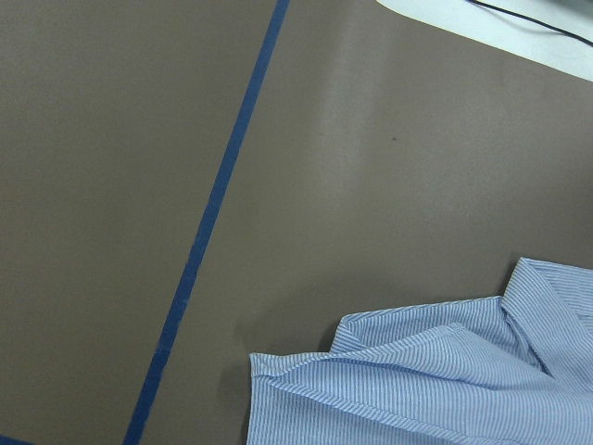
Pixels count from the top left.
- Is pixel 243,272 more than 9 in from where the picture was taken?
- yes
- Please tell me the depth of pixel 454,45 as seen from the camera. Reply in plain English.
- 14.9 in or so.
- please estimate depth for pixel 552,375
Reply in plain English.
- Somewhere near 12.7 in.
- Say whether pixel 220,311 is located less than 9 in from the camera that shot this.
- no
- Pixel 24,297 is how far from the camera? Reply in plain English.
- Approximately 11.3 in.
- What's the camera's distance to pixel 476,204? Reply in plain English.
- 13.7 in or so.
- What depth does the camera see pixel 558,332 at? Reply in plain English.
- Its depth is about 13.1 in.
- Measure how far pixel 476,204 and pixel 24,297 are from each other. Reply in plain English.
- Around 13.3 in.
